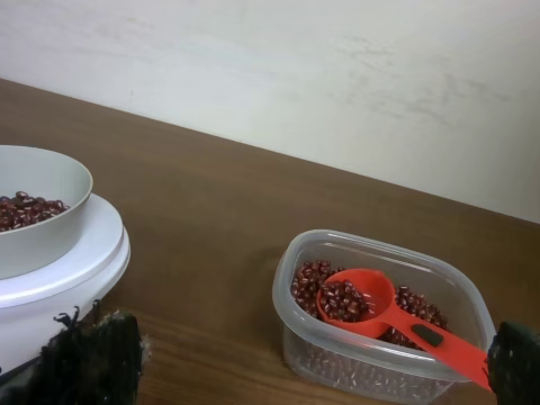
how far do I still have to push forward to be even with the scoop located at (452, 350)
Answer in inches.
Looks like 3.6 in.
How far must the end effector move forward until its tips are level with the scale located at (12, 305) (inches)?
4.4 in forward.
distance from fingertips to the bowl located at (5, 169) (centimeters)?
That's about 32.6 cm.
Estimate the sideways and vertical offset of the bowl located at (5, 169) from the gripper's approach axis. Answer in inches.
The alignment correction needed for the bowl located at (5, 169) in the gripper's own frame is 10.0 in left and 1.0 in down.
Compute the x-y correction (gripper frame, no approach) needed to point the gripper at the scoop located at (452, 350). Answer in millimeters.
The gripper should go 80 mm right and 103 mm down.
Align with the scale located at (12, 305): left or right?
Hmm, left.
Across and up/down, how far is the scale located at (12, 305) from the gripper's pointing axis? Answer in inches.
To center the scale located at (12, 305) on the tool axis, the gripper moves 7.9 in left and 3.4 in down.
